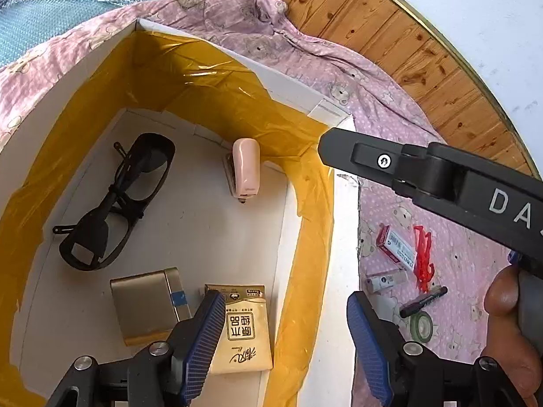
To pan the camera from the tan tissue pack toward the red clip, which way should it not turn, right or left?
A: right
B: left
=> B
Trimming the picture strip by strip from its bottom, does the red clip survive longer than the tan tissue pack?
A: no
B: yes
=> B
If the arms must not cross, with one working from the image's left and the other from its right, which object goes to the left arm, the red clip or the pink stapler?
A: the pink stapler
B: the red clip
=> A
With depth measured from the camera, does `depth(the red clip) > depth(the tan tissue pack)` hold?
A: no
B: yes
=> B
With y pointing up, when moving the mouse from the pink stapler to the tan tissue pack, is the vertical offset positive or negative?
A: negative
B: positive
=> A
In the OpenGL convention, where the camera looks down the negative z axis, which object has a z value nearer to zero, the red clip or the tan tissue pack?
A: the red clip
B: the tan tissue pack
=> B
